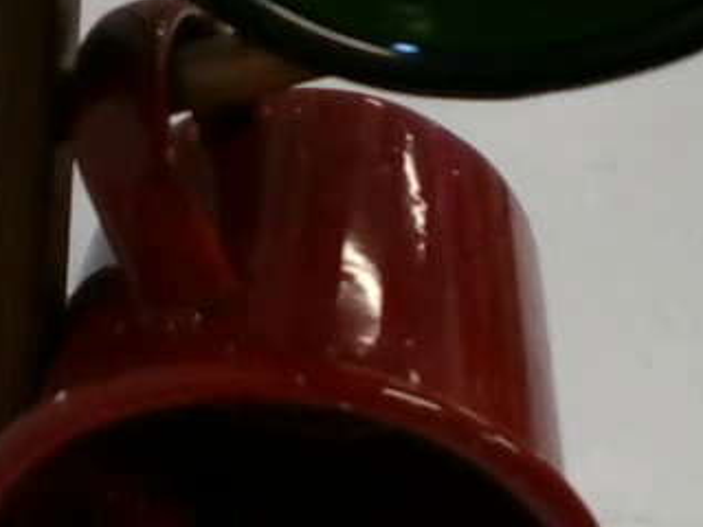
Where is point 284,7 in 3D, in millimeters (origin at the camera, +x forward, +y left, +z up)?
(131, 7, 25)

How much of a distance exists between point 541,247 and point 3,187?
0.24 metres

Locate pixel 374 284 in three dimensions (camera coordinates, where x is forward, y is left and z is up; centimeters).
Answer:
(19.4, -0.3, -0.3)

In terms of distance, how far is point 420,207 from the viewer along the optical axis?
215mm

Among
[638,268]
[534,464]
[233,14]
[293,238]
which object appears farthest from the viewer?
[638,268]

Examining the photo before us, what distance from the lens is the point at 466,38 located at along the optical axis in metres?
0.14

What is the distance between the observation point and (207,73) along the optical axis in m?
0.18

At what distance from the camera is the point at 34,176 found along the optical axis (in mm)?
190

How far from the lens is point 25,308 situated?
20.7 cm

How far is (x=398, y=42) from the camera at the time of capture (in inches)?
5.25

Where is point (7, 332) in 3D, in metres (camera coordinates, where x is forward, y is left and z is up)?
(0.211, 0.055, -0.011)

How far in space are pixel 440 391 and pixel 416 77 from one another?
57mm

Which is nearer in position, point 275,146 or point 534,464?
point 534,464

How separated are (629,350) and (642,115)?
0.390ft

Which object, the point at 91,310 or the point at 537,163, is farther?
the point at 537,163

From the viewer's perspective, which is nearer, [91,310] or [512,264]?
[91,310]

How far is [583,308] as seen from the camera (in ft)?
1.28

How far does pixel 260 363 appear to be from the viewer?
175 mm

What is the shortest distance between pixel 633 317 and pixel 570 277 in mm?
22

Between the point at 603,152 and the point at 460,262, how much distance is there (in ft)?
0.83

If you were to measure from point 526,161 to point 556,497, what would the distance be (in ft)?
0.88

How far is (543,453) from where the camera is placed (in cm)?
18.2

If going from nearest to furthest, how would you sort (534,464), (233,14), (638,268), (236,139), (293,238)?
(233,14), (534,464), (293,238), (236,139), (638,268)
